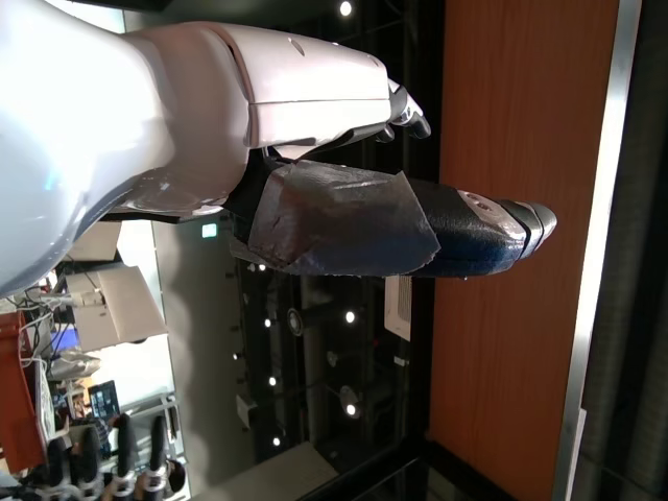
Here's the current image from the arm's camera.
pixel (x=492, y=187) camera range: 60 cm
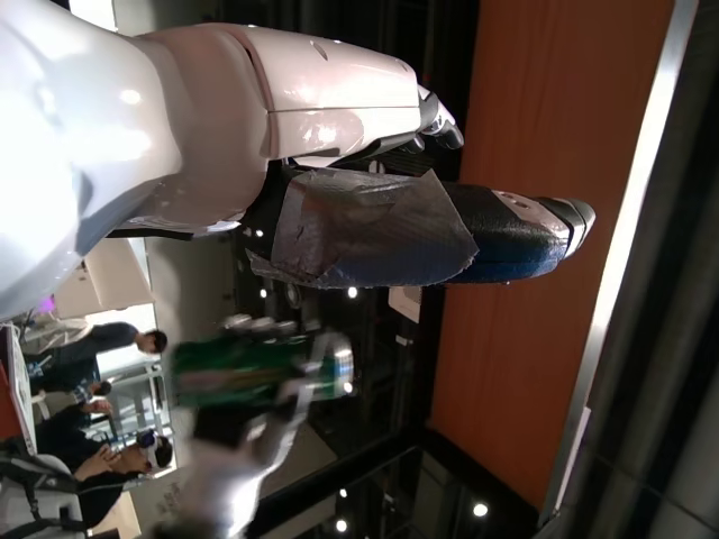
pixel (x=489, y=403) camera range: 73 cm
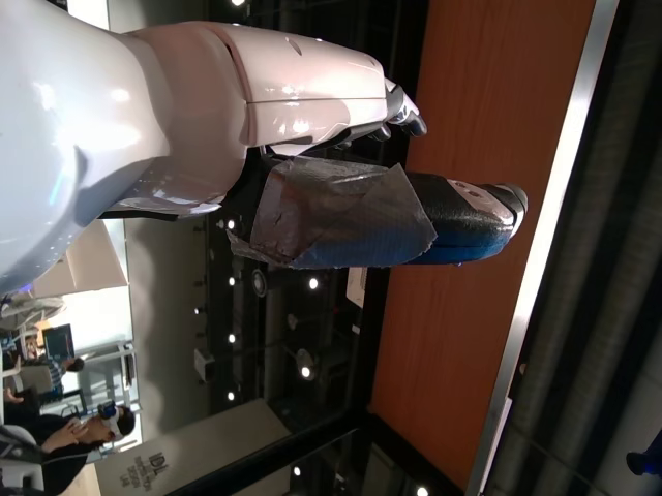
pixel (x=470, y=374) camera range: 64 cm
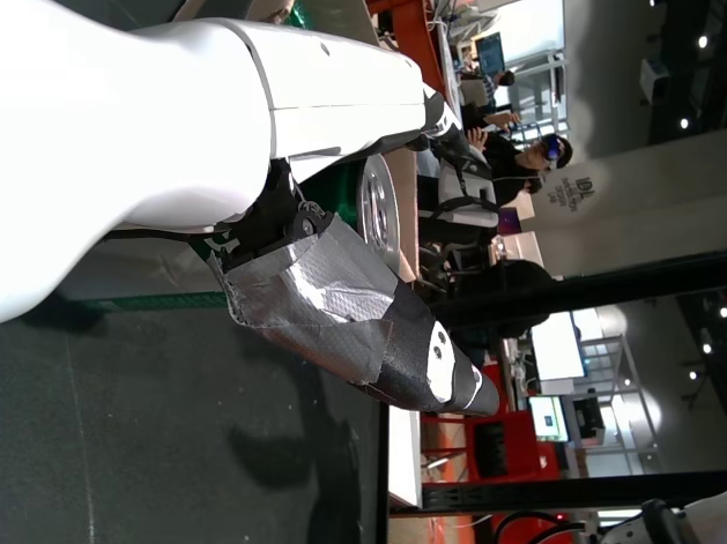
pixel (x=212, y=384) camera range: 26 cm
